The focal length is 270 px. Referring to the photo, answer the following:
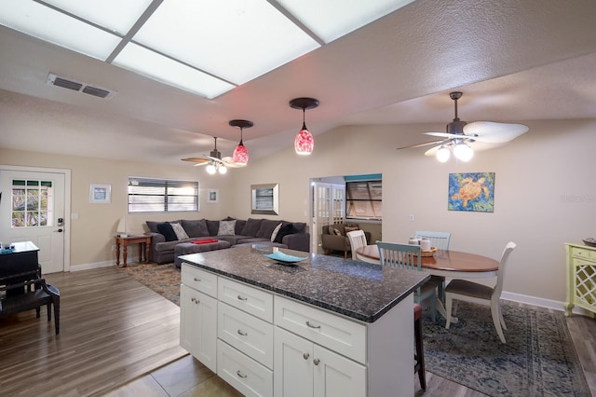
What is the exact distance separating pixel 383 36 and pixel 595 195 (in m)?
3.44

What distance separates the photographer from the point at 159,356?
7.62 ft

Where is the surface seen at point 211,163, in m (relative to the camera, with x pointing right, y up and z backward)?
(-1.50, 0.61, -4.66)

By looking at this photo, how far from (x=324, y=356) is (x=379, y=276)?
653 mm

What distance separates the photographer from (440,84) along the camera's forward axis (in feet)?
6.39

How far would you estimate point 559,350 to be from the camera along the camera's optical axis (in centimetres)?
238

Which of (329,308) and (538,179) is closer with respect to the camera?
(329,308)

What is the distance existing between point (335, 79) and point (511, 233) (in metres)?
3.30

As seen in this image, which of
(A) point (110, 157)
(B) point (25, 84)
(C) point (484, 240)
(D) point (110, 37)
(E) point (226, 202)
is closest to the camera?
(D) point (110, 37)

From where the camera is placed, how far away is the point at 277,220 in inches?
256

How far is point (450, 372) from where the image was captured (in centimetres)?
209

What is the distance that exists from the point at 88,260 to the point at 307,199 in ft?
14.9

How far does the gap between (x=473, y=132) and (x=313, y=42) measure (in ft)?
6.30

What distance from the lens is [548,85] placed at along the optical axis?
2250mm

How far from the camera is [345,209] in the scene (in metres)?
7.74

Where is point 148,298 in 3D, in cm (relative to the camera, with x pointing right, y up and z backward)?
(-204, -137, -365)

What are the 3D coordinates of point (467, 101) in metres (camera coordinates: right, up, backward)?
(1.80, 1.03, -2.84)

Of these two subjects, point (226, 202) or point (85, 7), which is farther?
point (226, 202)

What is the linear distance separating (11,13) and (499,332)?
4.06 metres

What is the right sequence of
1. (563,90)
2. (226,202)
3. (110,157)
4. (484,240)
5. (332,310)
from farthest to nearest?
(226,202) > (110,157) > (484,240) > (563,90) > (332,310)

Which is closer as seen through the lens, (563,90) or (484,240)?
(563,90)

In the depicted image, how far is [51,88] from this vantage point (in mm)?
1995

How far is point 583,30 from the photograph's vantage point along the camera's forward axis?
130 cm
